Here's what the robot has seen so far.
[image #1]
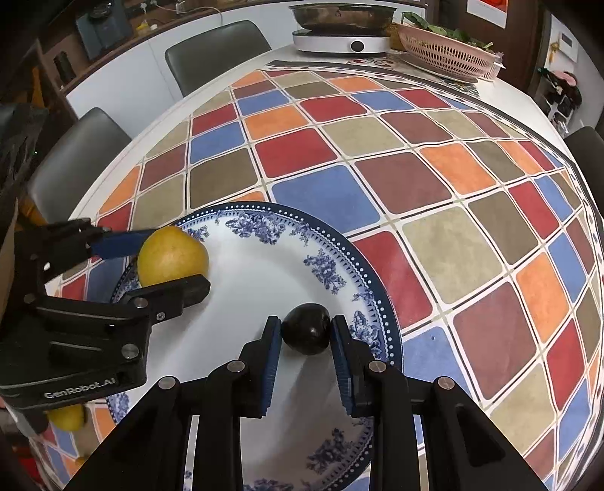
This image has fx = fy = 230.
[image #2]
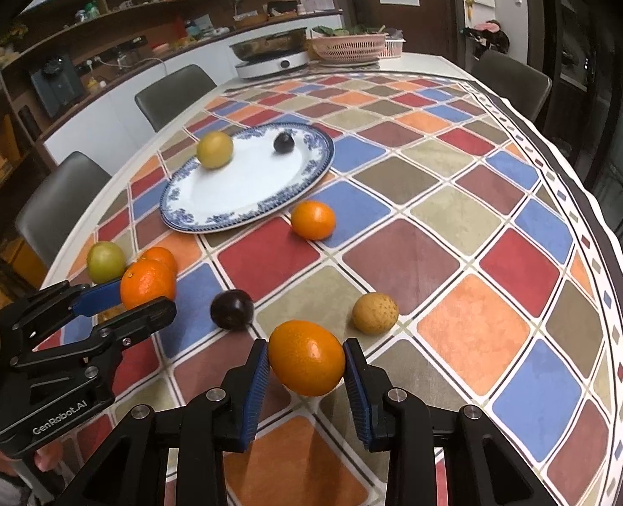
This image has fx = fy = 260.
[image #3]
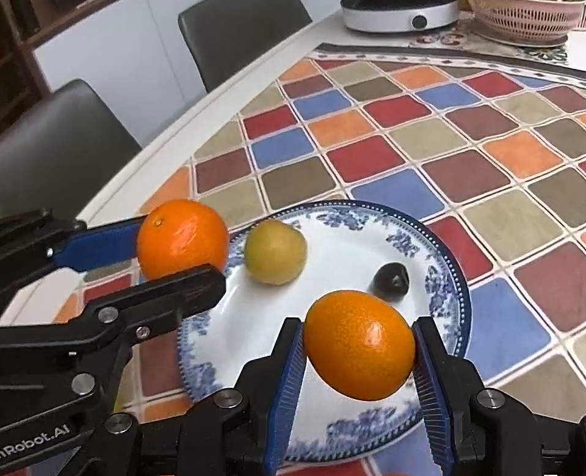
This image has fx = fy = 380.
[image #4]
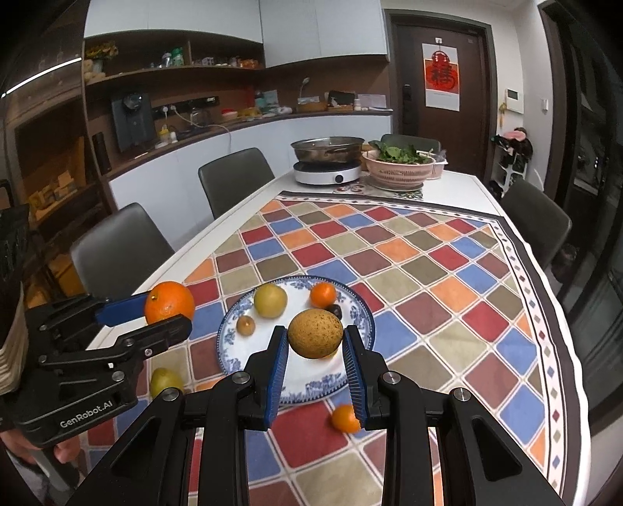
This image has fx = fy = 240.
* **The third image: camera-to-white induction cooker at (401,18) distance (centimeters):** 57
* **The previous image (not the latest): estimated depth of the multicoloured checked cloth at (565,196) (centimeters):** 28
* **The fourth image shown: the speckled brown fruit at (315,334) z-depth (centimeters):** 11
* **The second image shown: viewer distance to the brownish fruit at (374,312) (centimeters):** 14
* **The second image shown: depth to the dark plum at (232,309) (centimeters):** 16
